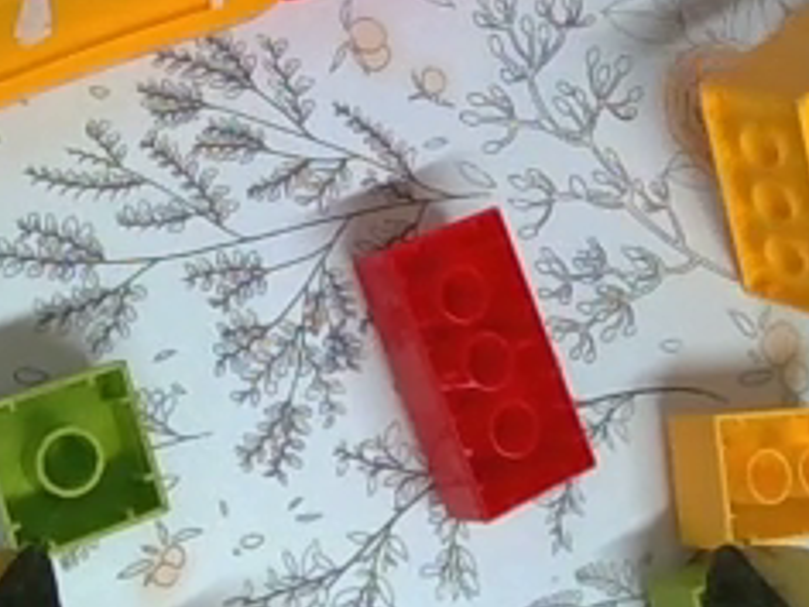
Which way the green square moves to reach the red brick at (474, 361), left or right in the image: right.
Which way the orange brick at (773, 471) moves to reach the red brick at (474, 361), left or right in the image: left.
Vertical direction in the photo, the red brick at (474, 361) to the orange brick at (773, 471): down.
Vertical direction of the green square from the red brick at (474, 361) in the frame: down
